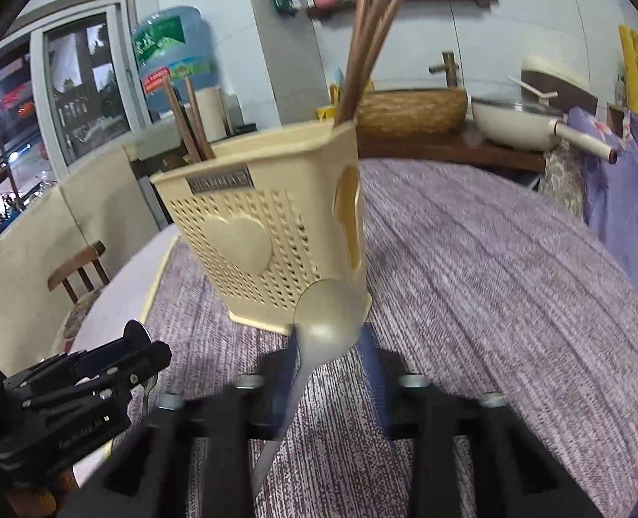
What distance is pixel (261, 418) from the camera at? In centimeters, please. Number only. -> 6.7
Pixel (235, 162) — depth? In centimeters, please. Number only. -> 12.4
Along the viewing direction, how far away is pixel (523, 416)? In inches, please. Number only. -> 4.4
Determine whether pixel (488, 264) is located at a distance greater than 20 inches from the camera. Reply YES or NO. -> NO
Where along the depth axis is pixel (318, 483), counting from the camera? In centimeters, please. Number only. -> 11.8
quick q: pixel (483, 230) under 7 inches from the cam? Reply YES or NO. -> NO
